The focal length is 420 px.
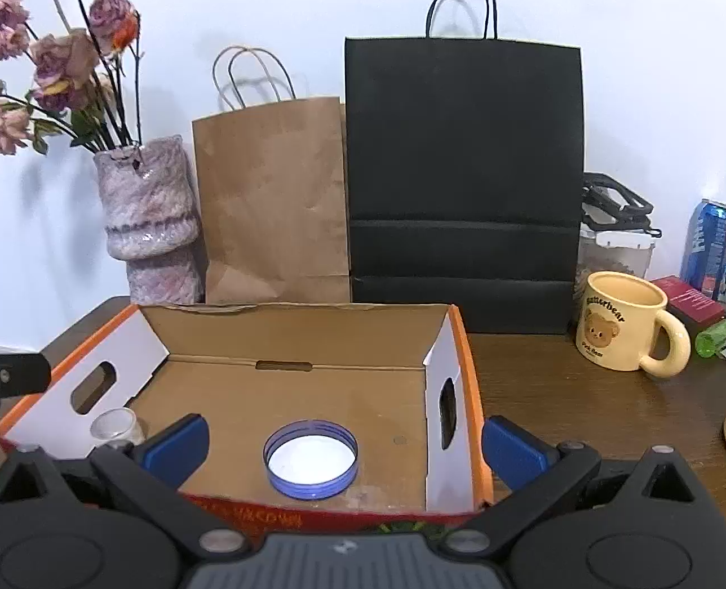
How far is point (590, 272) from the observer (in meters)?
0.437

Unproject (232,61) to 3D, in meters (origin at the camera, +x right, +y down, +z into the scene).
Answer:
(-0.173, -0.321, 0.486)

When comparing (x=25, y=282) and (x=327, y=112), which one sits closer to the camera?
(x=327, y=112)

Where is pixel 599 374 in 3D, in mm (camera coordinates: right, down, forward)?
(243, 79, 374)

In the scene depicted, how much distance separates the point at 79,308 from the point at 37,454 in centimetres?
78.6

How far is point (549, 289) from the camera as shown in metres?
0.438

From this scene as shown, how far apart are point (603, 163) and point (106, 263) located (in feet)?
2.631

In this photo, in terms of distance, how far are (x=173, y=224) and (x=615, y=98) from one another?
2.000 ft

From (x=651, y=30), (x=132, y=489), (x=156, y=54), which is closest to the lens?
(x=132, y=489)

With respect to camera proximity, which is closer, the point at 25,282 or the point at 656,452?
the point at 656,452

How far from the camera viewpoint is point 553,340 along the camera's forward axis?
0.442m

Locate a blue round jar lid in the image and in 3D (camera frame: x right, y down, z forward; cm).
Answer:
(312, 459), at (-3.6, 11.9, 28.4)

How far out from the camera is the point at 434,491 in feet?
0.800

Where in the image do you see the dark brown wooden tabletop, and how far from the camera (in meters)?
[600,409], 0.327 meters

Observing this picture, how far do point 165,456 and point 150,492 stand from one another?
0.037 m

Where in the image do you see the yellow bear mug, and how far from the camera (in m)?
[622, 324], 0.359 m

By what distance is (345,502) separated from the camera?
25.7 centimetres

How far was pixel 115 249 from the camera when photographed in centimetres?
47.4

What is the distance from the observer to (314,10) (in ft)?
1.479

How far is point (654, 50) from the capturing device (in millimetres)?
401
